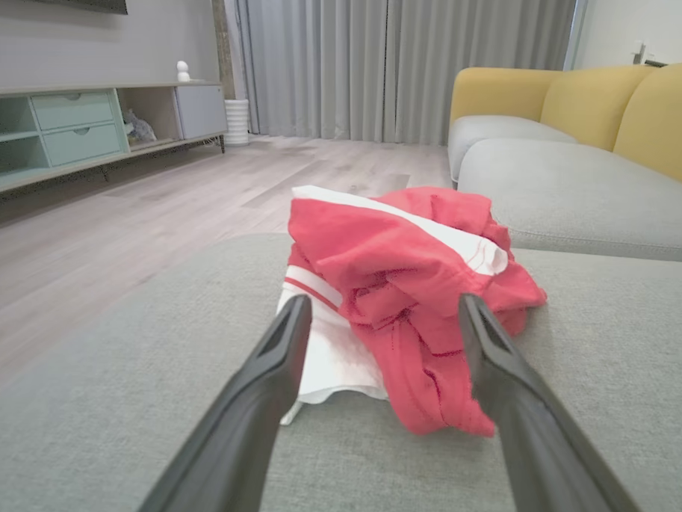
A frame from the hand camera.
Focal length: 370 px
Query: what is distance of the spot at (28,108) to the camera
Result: 1.57 metres
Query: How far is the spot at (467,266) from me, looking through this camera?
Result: 0.18 metres
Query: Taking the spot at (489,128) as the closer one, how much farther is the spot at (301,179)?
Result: 0.37 metres
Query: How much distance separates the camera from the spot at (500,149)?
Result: 1.17 metres
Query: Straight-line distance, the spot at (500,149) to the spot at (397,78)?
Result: 2.53 metres
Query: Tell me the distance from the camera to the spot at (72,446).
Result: 0.21 metres
